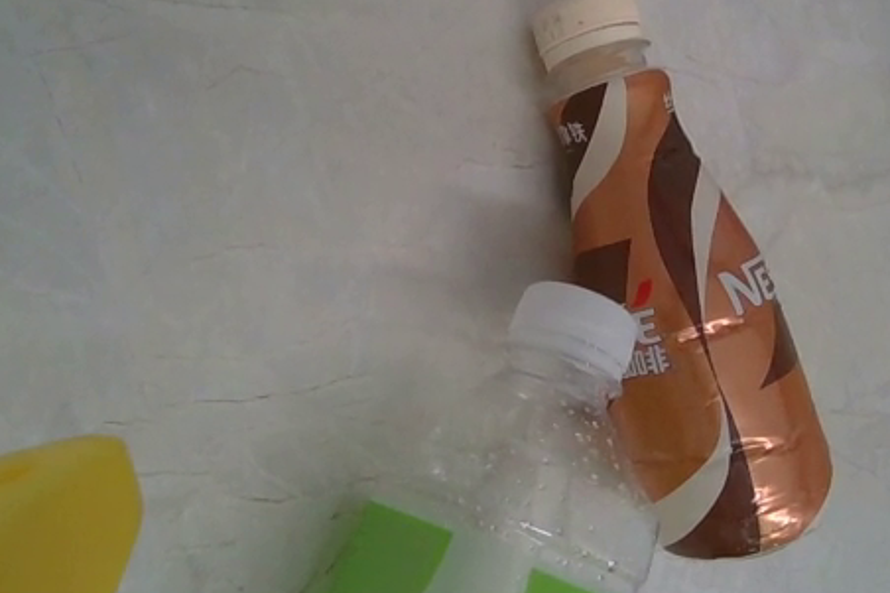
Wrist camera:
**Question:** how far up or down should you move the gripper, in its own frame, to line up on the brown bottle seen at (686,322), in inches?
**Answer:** It's 2.0 inches down in the gripper's frame.

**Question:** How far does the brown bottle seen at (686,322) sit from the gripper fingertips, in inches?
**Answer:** 4.8 inches, roughly.

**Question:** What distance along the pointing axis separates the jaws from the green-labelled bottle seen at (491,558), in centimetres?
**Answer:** About 3.6 centimetres along the axis.

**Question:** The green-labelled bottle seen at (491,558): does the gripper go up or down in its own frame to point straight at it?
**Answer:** You'd move down.

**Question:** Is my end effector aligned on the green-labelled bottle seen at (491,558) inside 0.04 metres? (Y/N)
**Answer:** N

